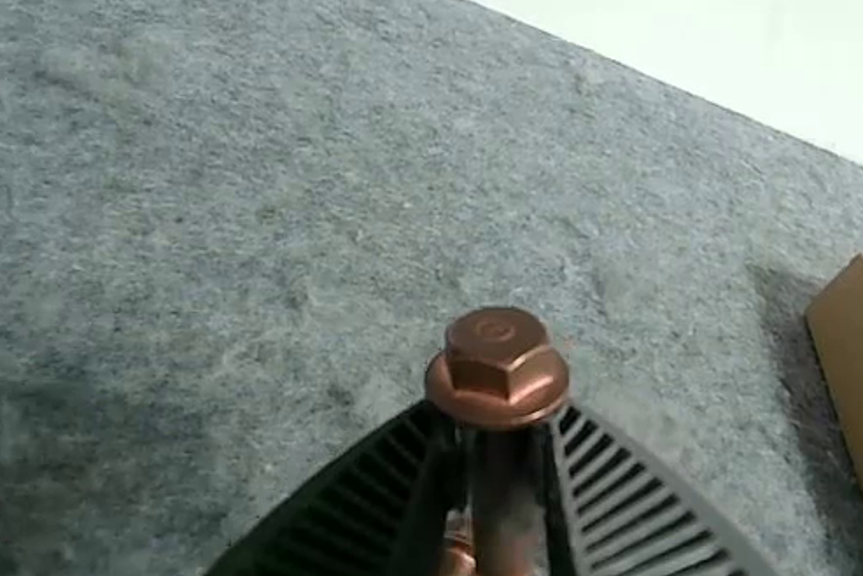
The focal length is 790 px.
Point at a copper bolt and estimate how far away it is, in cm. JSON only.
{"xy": [498, 377], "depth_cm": 10.3}
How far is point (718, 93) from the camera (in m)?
0.469
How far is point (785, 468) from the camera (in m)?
0.285
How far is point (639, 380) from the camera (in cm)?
28.3
